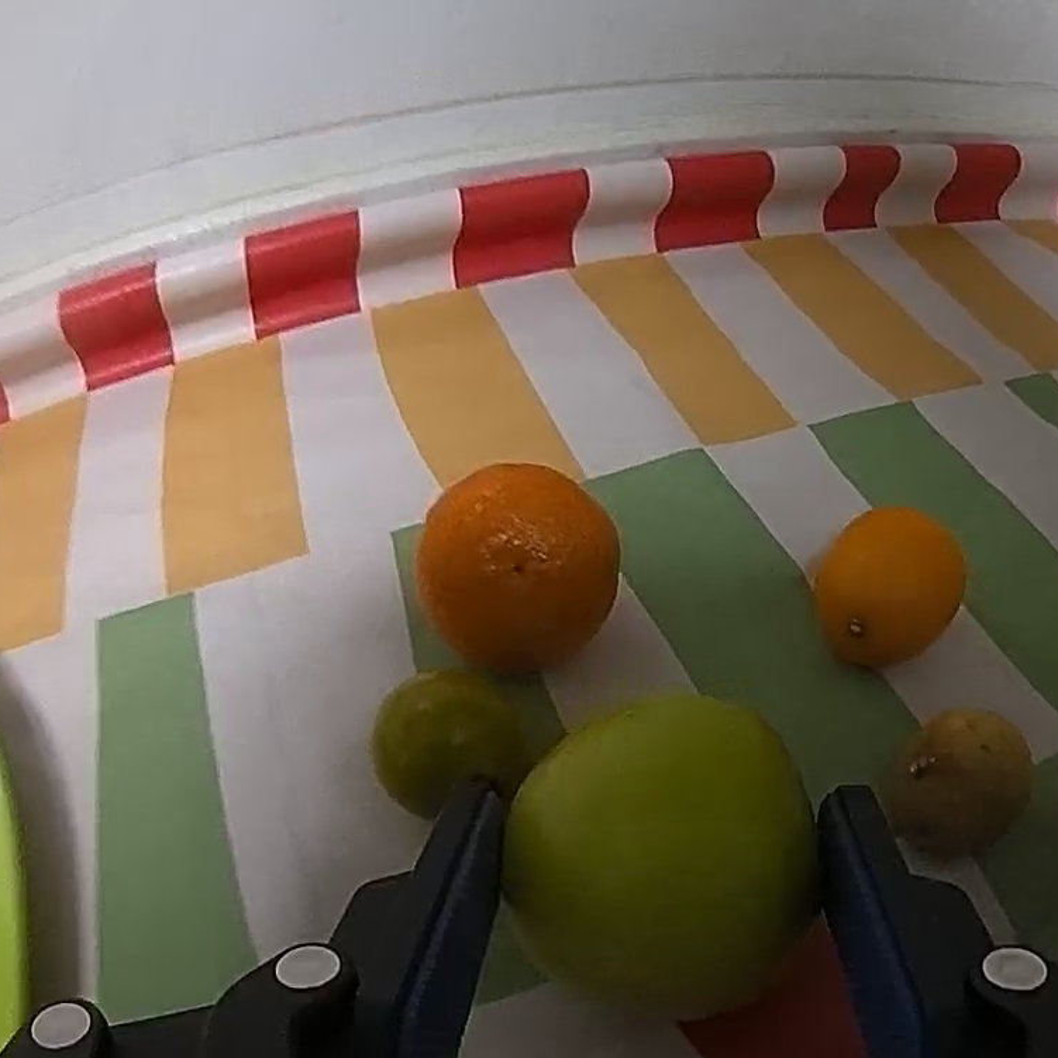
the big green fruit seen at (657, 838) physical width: 44 millimeters
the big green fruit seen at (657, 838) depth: 107 millimeters
